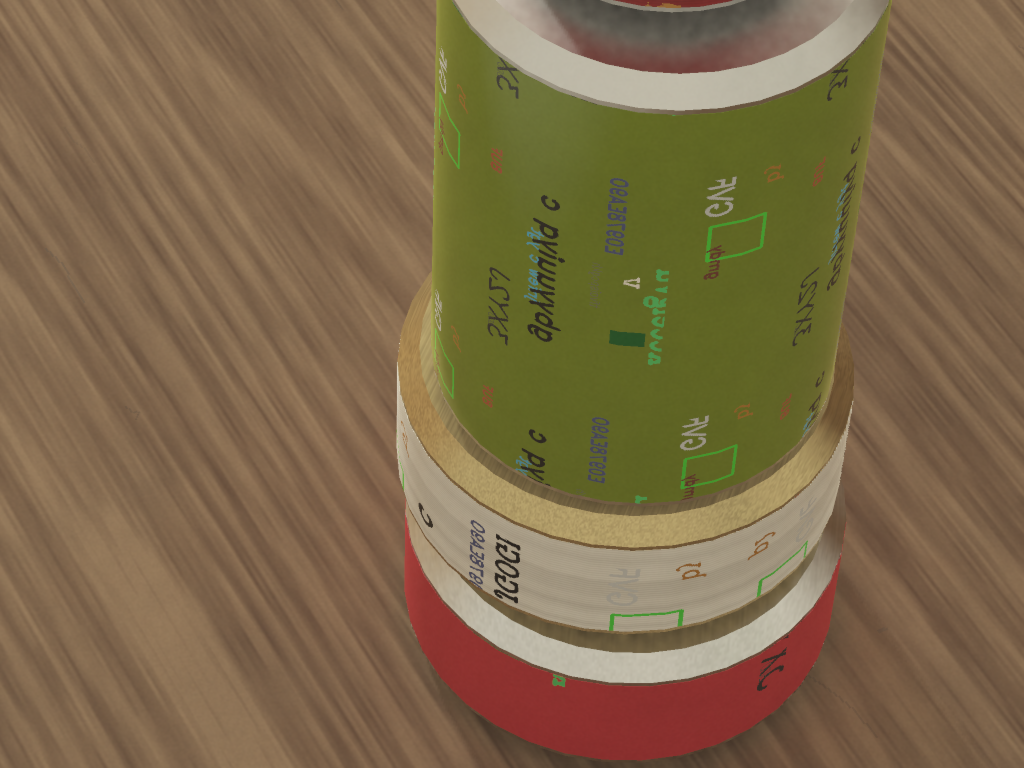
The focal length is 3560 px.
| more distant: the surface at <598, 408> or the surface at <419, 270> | The surface at <419, 270>. |
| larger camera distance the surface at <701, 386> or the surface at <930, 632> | The surface at <930, 632>. |
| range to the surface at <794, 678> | 68.6 centimetres. |
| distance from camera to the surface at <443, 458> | 64.5 centimetres. |
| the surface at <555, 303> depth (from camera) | 59.3 centimetres. |
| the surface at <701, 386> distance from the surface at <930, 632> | 12.2 centimetres. |
